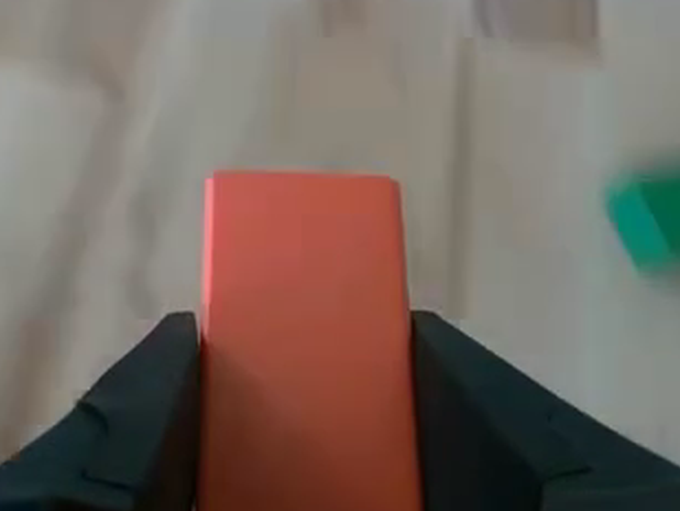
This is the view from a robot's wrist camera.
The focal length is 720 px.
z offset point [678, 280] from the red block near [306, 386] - 106 millimeters
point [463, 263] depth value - 190 millimeters
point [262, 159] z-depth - 190 millimeters
